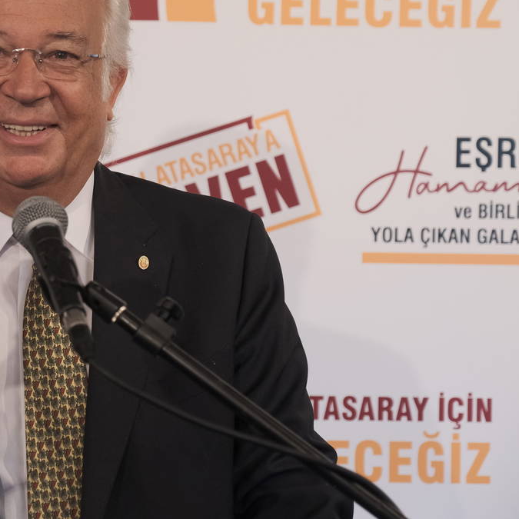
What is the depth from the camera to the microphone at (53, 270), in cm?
168.0
